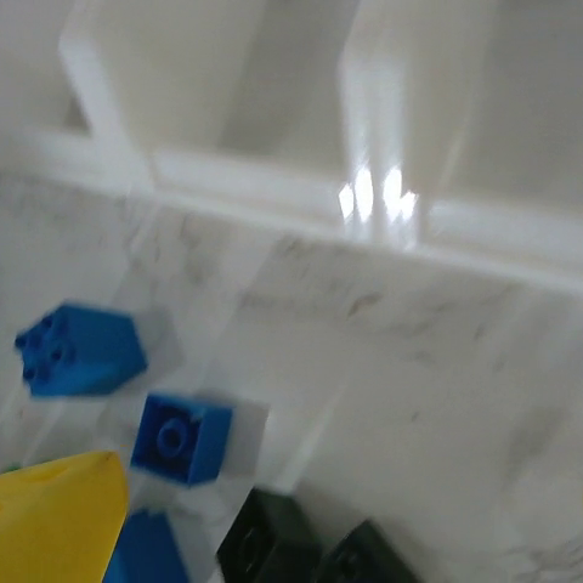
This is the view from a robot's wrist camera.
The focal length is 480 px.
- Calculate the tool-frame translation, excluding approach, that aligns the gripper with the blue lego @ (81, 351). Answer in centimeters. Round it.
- Move the gripper 12 centimeters left and 3 centimeters down.
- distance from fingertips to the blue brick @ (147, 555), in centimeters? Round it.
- roughly 15 centimeters
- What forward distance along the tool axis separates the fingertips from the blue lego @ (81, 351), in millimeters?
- 102 millimeters ahead.
